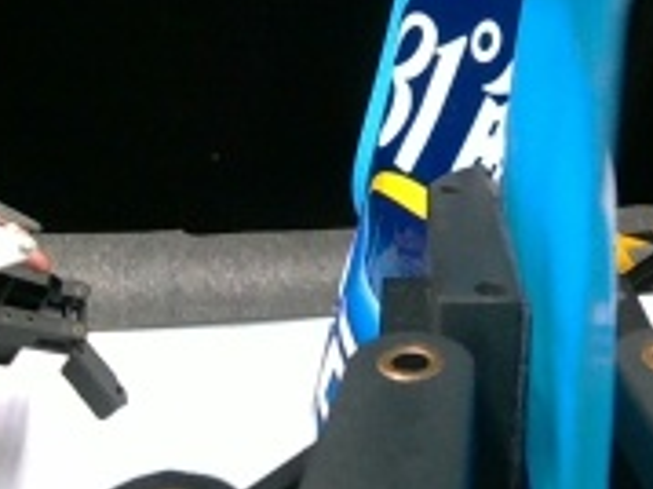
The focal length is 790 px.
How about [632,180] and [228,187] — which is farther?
[632,180]

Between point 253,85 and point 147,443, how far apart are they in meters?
0.794

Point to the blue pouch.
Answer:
(516, 104)

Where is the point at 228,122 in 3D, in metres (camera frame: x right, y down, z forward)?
(-0.145, -0.186, 1.215)

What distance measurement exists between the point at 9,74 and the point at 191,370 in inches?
30.02

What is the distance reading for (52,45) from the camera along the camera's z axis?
1097 mm

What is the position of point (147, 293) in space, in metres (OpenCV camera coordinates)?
(-0.268, 0.072, 1.268)

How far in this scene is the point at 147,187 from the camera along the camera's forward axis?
1.264m

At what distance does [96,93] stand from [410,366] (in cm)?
114.8

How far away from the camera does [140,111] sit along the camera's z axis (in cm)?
117.9

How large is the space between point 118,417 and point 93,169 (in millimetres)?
814

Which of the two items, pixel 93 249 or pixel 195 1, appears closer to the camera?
pixel 195 1

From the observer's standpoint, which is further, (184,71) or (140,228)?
(140,228)

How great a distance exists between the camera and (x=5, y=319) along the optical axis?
39.0 centimetres

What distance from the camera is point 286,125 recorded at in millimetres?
1236

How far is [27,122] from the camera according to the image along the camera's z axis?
1161mm

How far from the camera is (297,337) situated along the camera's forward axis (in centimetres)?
53.0

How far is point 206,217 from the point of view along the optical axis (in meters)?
1.319
